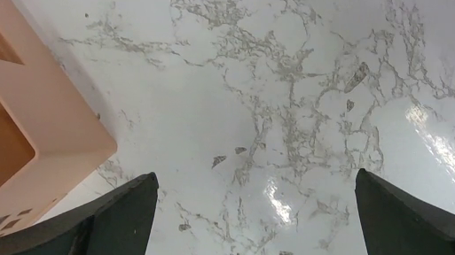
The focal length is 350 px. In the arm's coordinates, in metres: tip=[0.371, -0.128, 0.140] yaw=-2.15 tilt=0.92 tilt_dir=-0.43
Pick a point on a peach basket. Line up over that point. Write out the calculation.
Peach basket: at (23, 127)
Going straight down, the gripper lands at: (286, 166)
Error right in the picture ≈ -0.149 m
Error up in the picture ≈ 0.027 m
Picture right, in the arm's axes = (cos(yaw), sin(yaw)) = (cos(-2.15), sin(-2.15)) = (-0.547, -0.837)
Picture up, in the arm's axes = (-sin(yaw), cos(yaw)) = (0.837, -0.547)
Move = error right × picture right + error up × picture up = -0.149 × (-0.547, -0.837) + 0.027 × (0.837, -0.547) = (0.104, 0.110) m
Goal = tip + move = (0.371, -0.128) + (0.104, 0.110) = (0.475, -0.018) m
Distance to move = √(0.104² + 0.110²) = 0.151 m
Lined up before the move (within 0.02 m)? 0.151 ≥ 0.02, so no
